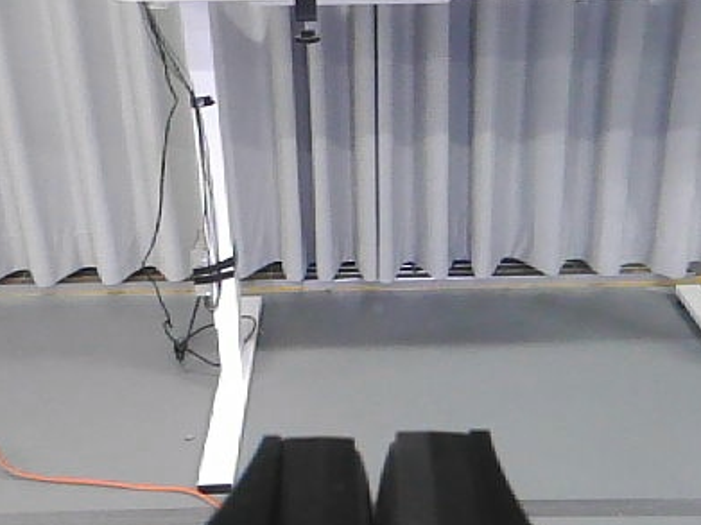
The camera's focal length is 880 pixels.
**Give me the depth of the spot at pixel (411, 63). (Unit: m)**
1.96 m

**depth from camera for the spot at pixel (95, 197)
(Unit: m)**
2.08 m

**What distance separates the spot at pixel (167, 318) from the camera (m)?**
2.04 m

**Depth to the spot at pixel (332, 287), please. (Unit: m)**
2.19 m

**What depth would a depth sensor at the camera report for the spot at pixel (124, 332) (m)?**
2.01 m

